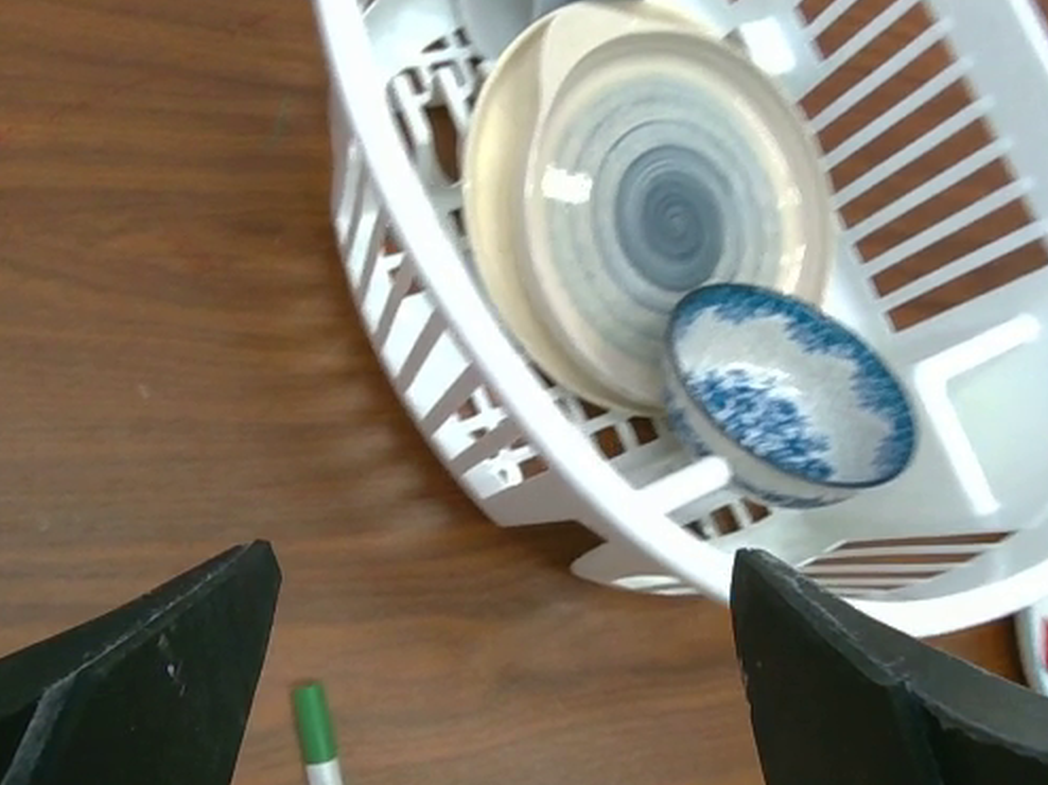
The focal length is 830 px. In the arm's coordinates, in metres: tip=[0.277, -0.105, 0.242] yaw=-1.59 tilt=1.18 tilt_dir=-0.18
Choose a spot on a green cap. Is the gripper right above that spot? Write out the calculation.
Green cap: at (308, 699)
Going straight down, the gripper lands at: (327, 640)
Offset right in the image ~ -0.007 m
Offset up in the image ~ -0.024 m
Image right, in the arm's axes = (cos(yaw), sin(yaw)) = (cos(-1.59), sin(-1.59)) = (-0.019, -1.000)
Image up, in the arm's axes = (-sin(yaw), cos(yaw)) = (1.000, -0.019)
Move = offset right * image right + offset up * image up = -0.007 * (-0.019, -1.000) + (-0.024) * (1.000, -0.019) = (-0.024, 0.007) m
New position = tip + move = (0.277, -0.105) + (-0.024, 0.007) = (0.253, -0.098) m
Distance to move = sqrt((-0.024)**2 + 0.007**2) = 0.025 m
Lined up (within 0.02 m)? 0.025 >= 0.02, so no
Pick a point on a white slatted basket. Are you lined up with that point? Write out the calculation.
White slatted basket: at (1002, 272)
Going straight down, the gripper lands at: (327, 640)
Offset right in the image ~ 0.320 m
Offset up in the image ~ 0.188 m
Image right, in the arm's axes = (cos(yaw), sin(yaw)) = (cos(-1.59), sin(-1.59)) = (-0.019, -1.000)
Image up, in the arm's axes = (-sin(yaw), cos(yaw)) = (1.000, -0.019)
Move = offset right * image right + offset up * image up = 0.320 * (-0.019, -1.000) + 0.188 * (1.000, -0.019) = (0.182, -0.324) m
New position = tip + move = (0.277, -0.105) + (0.182, -0.324) = (0.459, -0.429) m
Distance to move = sqrt(0.182**2 + (-0.324)**2) = 0.372 m
Lined up (within 0.02 m)? 0.372 >= 0.02, so no
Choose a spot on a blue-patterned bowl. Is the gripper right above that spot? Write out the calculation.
Blue-patterned bowl: at (775, 389)
Going straight down, the gripper lands at: (327, 640)
Offset right in the image ~ 0.200 m
Offset up in the image ~ 0.121 m
Image right, in the arm's axes = (cos(yaw), sin(yaw)) = (cos(-1.59), sin(-1.59)) = (-0.019, -1.000)
Image up, in the arm's axes = (-sin(yaw), cos(yaw)) = (1.000, -0.019)
Move = offset right * image right + offset up * image up = 0.200 * (-0.019, -1.000) + 0.121 * (1.000, -0.019) = (0.117, -0.202) m
New position = tip + move = (0.277, -0.105) + (0.117, -0.202) = (0.394, -0.307) m
Distance to move = sqrt(0.117**2 + (-0.202)**2) = 0.233 m
Lined up (within 0.02 m)? 0.233 >= 0.02, so no
